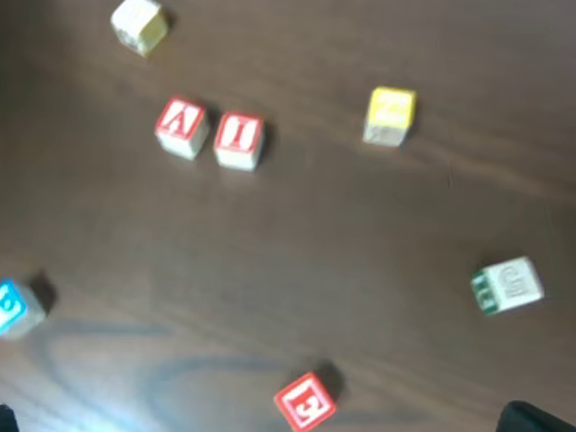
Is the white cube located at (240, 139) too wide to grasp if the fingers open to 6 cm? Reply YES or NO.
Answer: NO.
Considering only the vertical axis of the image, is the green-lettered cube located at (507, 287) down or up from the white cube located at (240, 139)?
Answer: Down.
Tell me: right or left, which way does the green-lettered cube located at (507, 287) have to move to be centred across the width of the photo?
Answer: Left.
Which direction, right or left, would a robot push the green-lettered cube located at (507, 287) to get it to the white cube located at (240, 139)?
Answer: Left.
